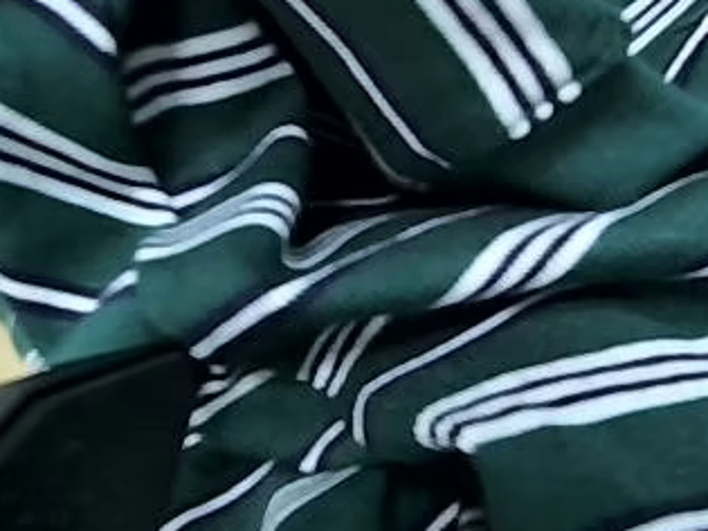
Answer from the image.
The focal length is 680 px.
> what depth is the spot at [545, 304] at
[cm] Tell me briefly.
The estimated depth of the spot at [545, 304] from the camera is 8.9 cm.
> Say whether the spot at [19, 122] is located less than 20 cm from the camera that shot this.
yep
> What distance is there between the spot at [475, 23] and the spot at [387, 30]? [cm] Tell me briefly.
distance from the spot at [475, 23] to the spot at [387, 30] is roughly 1.2 cm
